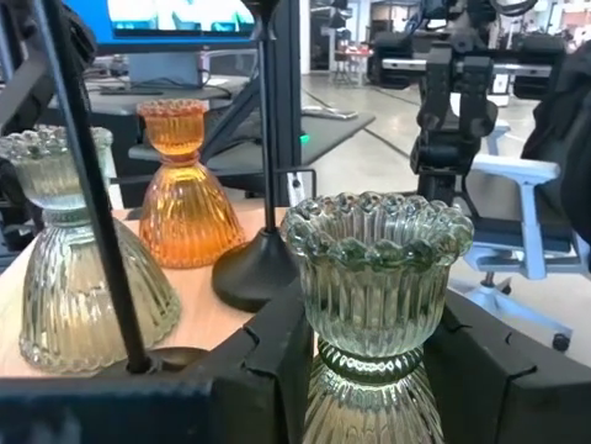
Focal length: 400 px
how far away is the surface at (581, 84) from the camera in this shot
1182 millimetres
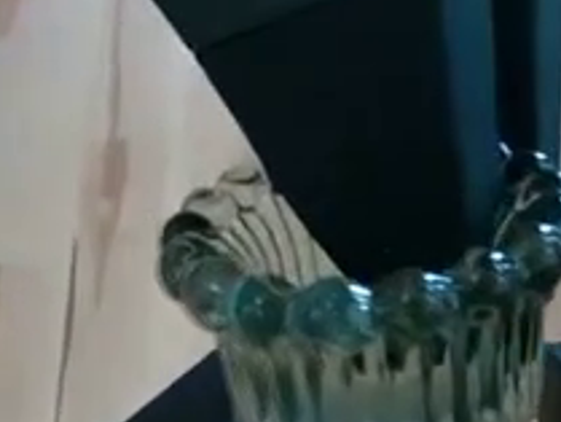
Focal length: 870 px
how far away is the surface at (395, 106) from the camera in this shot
75 millimetres
